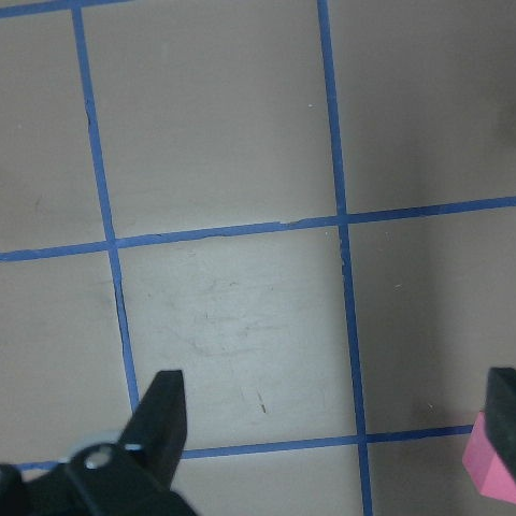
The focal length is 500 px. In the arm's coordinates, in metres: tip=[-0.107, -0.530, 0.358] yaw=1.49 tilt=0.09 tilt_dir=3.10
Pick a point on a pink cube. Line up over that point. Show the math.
Pink cube: pixel (491, 478)
Spot straight below the gripper: (319, 254)
Error right in the picture: about 0.161 m
Error up in the picture: about -0.213 m
Picture right, in the arm's axes = (cos(yaw), sin(yaw)) = (cos(1.49), sin(1.49)) = (0.081, 0.997)
Picture up, in the arm's axes = (-sin(yaw), cos(yaw)) = (-0.997, 0.081)
Move = error right * picture right + error up * picture up = 0.161 * (0.081, 0.997) + (-0.213) * (-0.997, 0.081) = (0.225, 0.143) m
Goal = tip + move = (-0.107, -0.530) + (0.225, 0.143) = (0.118, -0.387) m
Length of the move = sqrt(0.225^2 + 0.143^2) = 0.267 m
Already lined up (within 0.02 m)? 0.267 >= 0.02, so no
